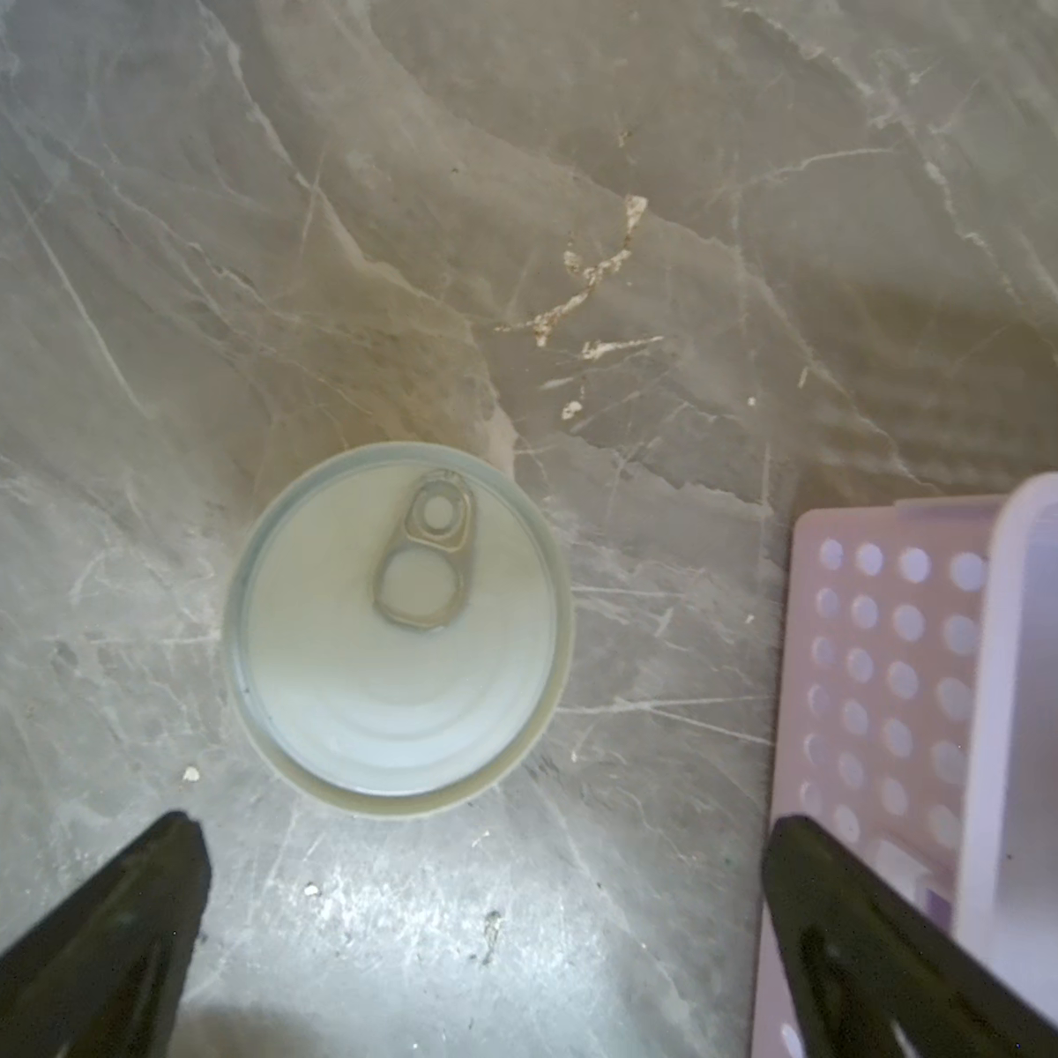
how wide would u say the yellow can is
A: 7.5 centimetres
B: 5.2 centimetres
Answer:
A
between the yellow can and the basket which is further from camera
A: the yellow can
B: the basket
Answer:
B
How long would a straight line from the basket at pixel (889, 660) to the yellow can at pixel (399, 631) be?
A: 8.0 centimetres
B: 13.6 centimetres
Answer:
B
